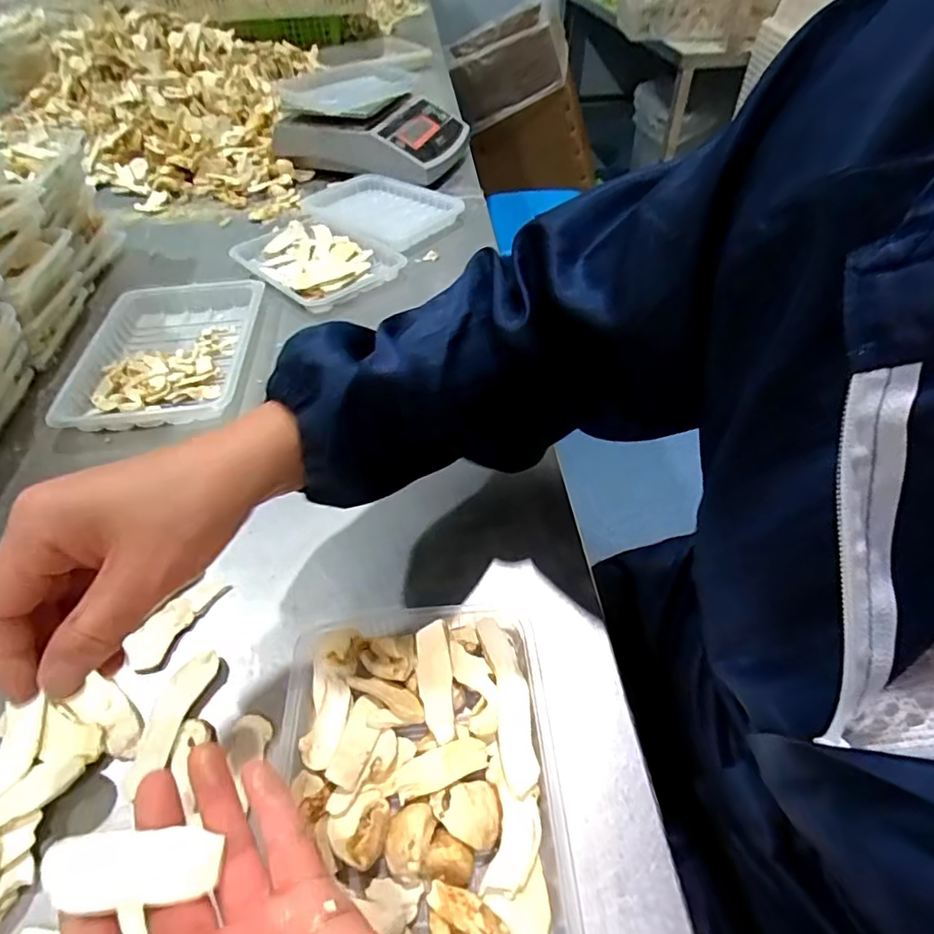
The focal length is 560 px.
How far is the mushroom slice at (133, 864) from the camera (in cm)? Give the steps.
Opposite edges: (41, 879), (221, 858)
Actual size: about 6.8 cm
Size in the image = sqrt((221 - 41)^2 + (879 - 858)^2) = 181 px
Depth = focal length * actual size / size in the image = 560 * 6.8 / 181 = 21.0 cm
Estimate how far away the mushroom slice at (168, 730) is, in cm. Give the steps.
Opposite edges: (210, 651), (127, 800)
Actual size: about 9.4 cm
Size in the image = sqrt((210 - 127)^2 + (800 - 651)^2) = 171 px
Depth = focal length * actual size / size in the image = 560 * 9.4 / 171 = 30.8 cm
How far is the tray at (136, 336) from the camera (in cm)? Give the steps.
Opposite edges: (47, 425), (263, 283)
Actual size: about 24.1 cm
Size in the image = sqrt((263 - 47)^2 + (425 - 283)^2) = 258 px
Depth = focal length * actual size / size in the image = 560 * 24.1 / 258 = 52.3 cm
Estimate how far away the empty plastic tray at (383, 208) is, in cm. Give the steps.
Opposite edges: (301, 202), (464, 208)
Actual size: about 21.4 cm
Size in the image = sqrt((464 - 301)^2 + (208 - 202)^2) = 163 px
Depth = focal length * actual size / size in the image = 560 * 21.4 / 163 = 73.5 cm
